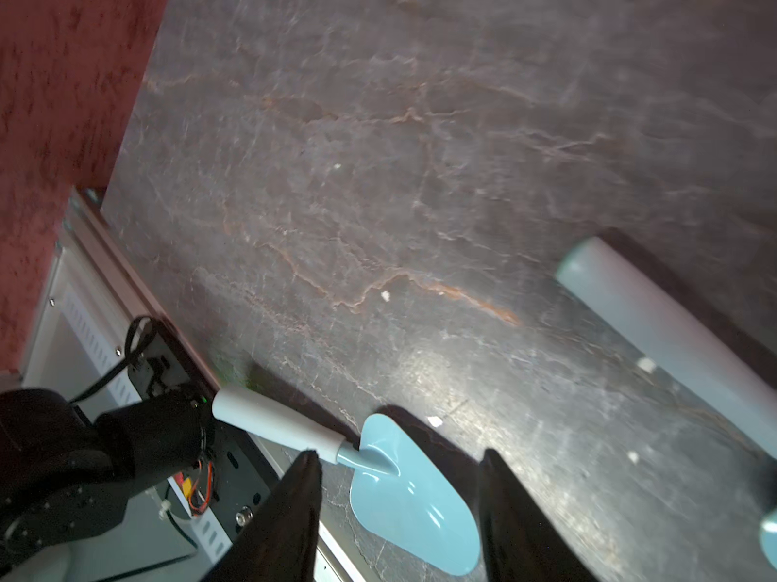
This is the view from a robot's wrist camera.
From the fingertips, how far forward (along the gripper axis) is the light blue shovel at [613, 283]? 6cm
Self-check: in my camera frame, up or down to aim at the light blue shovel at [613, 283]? up
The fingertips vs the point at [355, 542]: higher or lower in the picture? higher
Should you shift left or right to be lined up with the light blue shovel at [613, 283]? right
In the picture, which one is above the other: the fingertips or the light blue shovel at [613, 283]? the light blue shovel at [613, 283]
